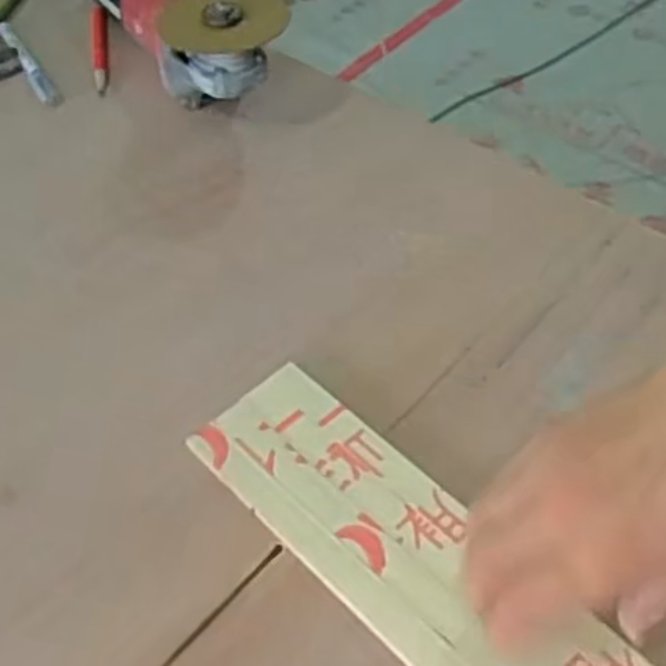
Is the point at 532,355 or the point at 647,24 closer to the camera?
the point at 532,355

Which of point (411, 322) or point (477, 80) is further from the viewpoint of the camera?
point (477, 80)

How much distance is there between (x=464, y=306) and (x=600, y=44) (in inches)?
66.13

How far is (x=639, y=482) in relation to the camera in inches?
14.37

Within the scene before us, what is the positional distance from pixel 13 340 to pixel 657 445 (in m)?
0.382

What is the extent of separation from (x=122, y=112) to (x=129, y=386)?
0.858 ft

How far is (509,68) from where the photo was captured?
78.42 inches

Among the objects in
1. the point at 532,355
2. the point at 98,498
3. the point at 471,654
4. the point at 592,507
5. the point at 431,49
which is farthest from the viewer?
the point at 431,49

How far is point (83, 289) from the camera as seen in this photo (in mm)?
578

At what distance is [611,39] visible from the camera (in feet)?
6.776

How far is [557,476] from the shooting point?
1.269 feet

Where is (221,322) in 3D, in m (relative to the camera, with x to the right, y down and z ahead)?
(-0.072, -0.007, 0.568)

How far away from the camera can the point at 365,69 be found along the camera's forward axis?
1.925 meters

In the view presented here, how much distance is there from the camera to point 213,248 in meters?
0.606

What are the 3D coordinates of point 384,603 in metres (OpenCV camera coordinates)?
(0.025, 0.134, 0.450)

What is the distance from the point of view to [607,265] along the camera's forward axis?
24.00 inches

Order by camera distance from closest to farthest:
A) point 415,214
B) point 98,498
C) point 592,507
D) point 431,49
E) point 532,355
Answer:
point 592,507, point 98,498, point 532,355, point 415,214, point 431,49

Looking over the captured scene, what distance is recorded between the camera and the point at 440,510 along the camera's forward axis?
478 mm

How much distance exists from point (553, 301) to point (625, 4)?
1791 mm

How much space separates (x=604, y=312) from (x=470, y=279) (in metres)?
0.086

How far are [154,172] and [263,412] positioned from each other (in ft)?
0.783

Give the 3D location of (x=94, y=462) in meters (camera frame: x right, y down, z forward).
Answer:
(-0.136, 0.074, 0.500)

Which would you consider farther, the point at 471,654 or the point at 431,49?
the point at 431,49
